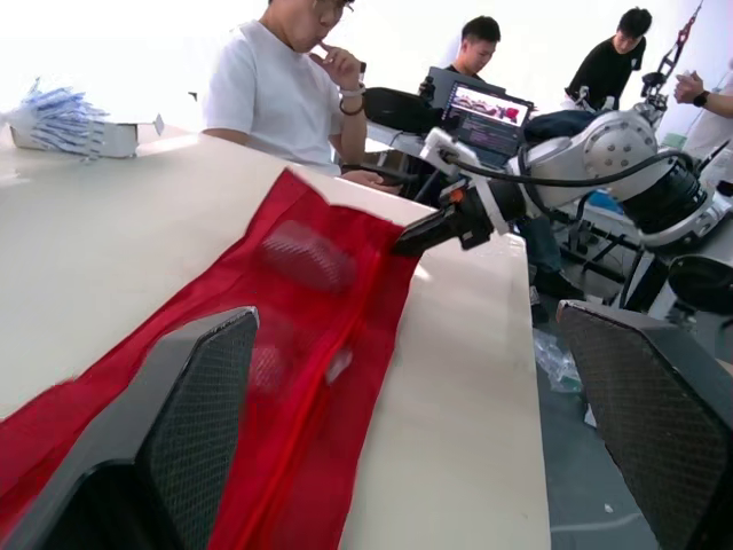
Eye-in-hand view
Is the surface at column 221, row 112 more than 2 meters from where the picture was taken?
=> No
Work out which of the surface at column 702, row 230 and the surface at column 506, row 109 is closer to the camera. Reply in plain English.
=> For the surface at column 702, row 230 versus the surface at column 506, row 109, closer to the camera is the surface at column 702, row 230.
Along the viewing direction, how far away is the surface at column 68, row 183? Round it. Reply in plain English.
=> Measured from the camera, the surface at column 68, row 183 is 0.50 meters away.
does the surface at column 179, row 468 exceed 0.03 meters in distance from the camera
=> Yes
